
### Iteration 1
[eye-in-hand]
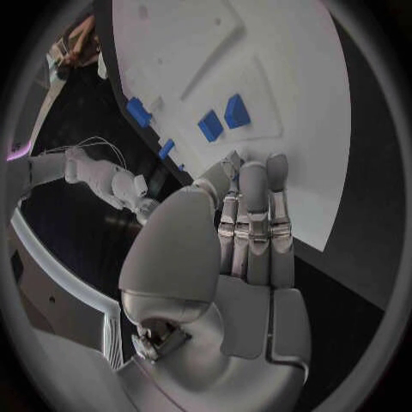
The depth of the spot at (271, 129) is seven centimetres.
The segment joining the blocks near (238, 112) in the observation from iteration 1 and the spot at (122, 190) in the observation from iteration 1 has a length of thirty-eight centimetres.

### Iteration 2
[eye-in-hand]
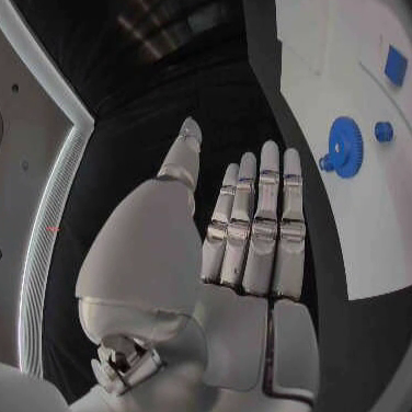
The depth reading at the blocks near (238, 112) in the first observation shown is seven centimetres.
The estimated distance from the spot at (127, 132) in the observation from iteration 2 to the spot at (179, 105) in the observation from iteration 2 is fifty-one centimetres.

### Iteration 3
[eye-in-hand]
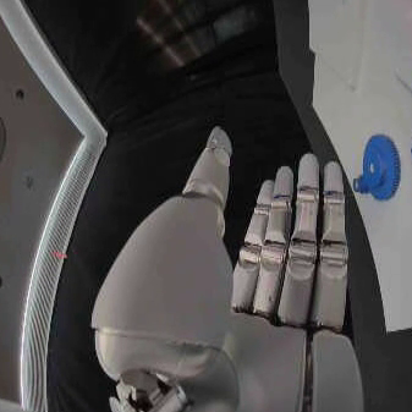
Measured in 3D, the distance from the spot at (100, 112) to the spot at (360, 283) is two hundred sixteen centimetres.
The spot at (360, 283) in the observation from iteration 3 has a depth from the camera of nineteen centimetres.
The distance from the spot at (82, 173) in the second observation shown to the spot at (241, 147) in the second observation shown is one hundred fifty centimetres.
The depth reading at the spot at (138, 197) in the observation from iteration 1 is thirty-four centimetres.
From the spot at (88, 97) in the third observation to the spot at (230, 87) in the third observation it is one hundred forty-six centimetres.
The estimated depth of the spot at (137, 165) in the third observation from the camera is one hundred twenty-two centimetres.
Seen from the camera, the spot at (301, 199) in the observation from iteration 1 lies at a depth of ten centimetres.
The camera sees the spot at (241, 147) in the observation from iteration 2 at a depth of eighty centimetres.
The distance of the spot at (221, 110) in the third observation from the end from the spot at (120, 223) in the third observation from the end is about one hundred forty-six centimetres.
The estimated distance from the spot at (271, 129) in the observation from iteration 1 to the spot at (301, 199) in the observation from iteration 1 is seven centimetres.
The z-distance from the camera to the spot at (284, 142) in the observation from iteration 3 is eighty-two centimetres.
